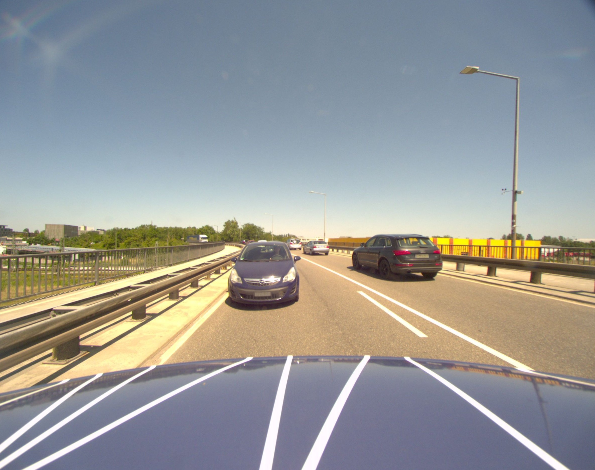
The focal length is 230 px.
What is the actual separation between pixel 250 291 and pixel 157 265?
273 inches

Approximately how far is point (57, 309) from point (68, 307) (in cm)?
22

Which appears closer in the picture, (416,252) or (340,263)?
(416,252)

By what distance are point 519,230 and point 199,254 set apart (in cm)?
1720

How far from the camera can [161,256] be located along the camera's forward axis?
9.92 m

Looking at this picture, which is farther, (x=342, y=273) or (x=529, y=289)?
(x=342, y=273)

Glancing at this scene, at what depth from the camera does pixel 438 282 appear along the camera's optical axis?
774 cm

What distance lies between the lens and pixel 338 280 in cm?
913

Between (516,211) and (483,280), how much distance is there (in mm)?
4639

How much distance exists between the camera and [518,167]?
10.4m

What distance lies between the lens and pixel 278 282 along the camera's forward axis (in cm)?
484

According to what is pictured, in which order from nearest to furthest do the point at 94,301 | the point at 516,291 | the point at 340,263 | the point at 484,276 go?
the point at 94,301 < the point at 516,291 < the point at 484,276 < the point at 340,263

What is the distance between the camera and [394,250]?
7.75 metres

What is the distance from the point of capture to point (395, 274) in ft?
24.8

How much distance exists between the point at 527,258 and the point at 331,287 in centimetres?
830

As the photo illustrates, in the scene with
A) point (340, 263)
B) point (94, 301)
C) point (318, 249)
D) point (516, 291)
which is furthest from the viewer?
point (318, 249)

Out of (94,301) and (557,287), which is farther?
(557,287)

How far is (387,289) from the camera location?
24.0 feet

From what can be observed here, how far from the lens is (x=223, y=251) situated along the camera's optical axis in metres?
26.8

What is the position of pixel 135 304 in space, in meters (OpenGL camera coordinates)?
(-2.44, -1.04, -3.32)

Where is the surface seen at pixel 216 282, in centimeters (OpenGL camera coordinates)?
(-290, -172, -802)

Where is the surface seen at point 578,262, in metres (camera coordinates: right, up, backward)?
(9.56, -0.95, -8.03)

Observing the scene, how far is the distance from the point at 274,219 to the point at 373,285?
57207mm
